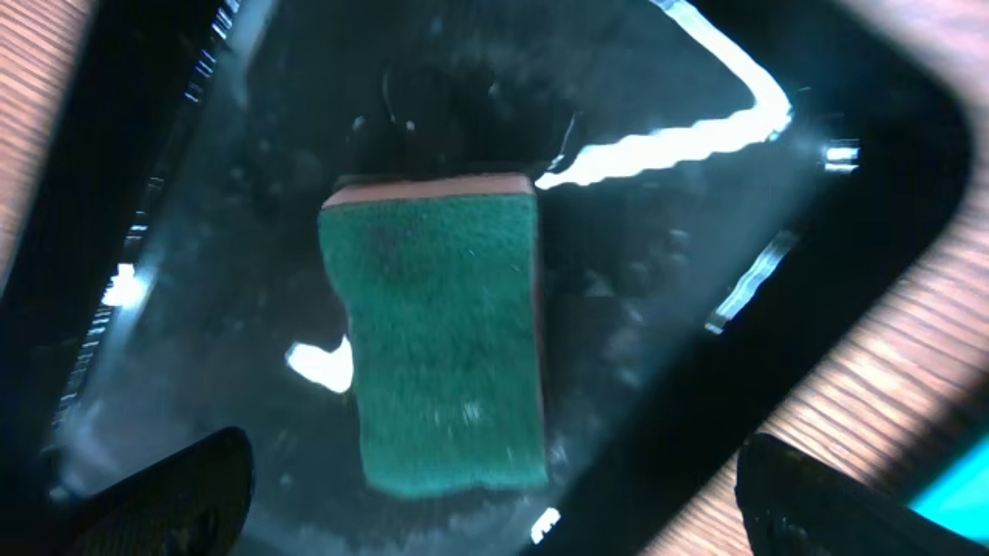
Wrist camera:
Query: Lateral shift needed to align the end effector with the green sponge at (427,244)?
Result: Left: 1.7 cm.
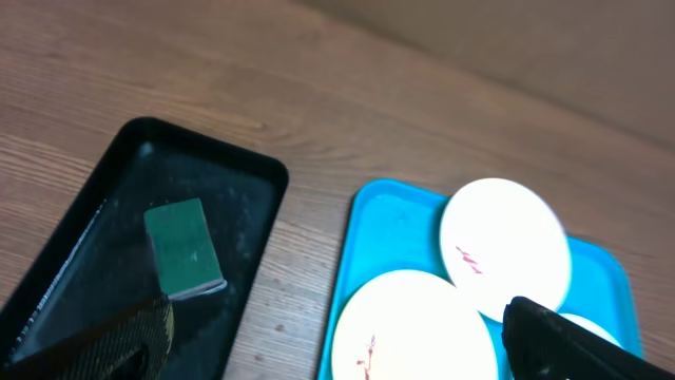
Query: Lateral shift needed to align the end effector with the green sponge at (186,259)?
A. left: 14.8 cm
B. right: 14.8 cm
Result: A
